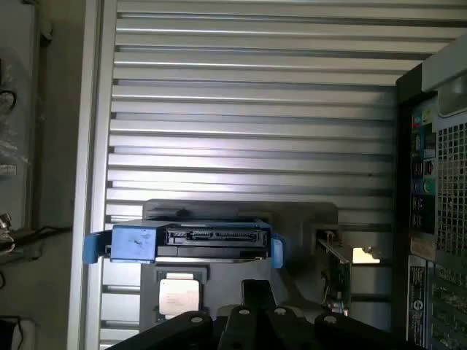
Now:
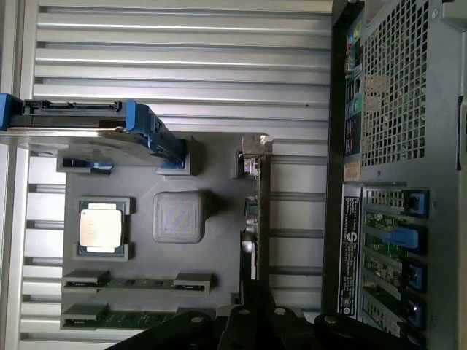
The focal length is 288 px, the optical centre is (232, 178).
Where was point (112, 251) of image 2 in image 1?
hidden
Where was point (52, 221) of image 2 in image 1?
[127, 286]
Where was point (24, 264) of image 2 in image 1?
[100, 327]
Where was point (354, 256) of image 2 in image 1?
[421, 324]
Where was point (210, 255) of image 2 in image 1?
hidden
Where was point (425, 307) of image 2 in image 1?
out of view
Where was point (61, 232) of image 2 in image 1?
[136, 296]
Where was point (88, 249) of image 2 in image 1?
[167, 317]
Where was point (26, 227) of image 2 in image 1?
[102, 292]
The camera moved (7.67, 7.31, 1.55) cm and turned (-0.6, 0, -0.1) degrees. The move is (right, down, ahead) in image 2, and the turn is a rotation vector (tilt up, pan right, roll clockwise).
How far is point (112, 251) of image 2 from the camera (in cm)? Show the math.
In image 1: hidden, so can't triangulate
Depth: about 29.1 cm
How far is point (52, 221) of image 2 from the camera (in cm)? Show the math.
In image 1: (127, 286)
Lens distortion: small
With the camera's turn undone = (127, 286) rotated by (0.6, 0, 0.1) degrees = (127, 282)
Parallax in x = 127 - 52 = 75 px
Pixels from centre = 127 - 232 = -105 px
Depth = (focal length * move right - pixels from centre * move ahead) / parallax = (288 * 7.67 - (-105) * 1.55) / 75 = (2208.96 - (-162.75)) / 75 = 2371.71 / 75 = 31.6 cm
